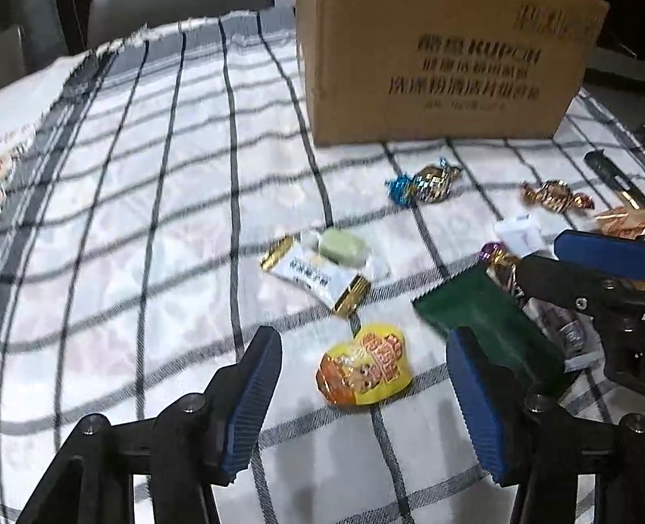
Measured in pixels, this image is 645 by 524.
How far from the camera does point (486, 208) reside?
0.232m

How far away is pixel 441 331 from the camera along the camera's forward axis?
0.174 meters

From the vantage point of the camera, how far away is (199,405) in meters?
0.080

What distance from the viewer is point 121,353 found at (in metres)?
0.174

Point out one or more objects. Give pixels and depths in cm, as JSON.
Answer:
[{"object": "brown cardboard box", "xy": [444, 41], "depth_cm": 19.7}, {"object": "checked tablecloth", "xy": [143, 206], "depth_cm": 23.7}, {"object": "dark green packet", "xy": [485, 318], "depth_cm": 17.2}, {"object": "yellow round snack packet", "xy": [364, 366], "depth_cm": 15.5}, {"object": "green sweet", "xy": [343, 245], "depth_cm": 20.2}]

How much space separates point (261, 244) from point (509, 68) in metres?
0.219

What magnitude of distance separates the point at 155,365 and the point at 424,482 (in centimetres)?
14.2

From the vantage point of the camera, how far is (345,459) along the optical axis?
145 mm

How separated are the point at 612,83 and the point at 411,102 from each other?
126.24 inches

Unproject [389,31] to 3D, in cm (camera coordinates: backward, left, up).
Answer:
(-19.0, -3.8, 14.3)

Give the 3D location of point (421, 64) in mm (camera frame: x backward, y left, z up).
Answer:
(-212, -64, 133)

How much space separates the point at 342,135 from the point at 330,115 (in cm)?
2.2

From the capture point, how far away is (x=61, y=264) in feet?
0.682

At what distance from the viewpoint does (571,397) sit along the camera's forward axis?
0.151 metres

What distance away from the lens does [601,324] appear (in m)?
0.090

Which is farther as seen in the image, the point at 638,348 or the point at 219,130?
the point at 219,130

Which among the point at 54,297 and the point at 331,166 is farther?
the point at 331,166

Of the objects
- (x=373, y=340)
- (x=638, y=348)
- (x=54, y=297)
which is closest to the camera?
(x=638, y=348)
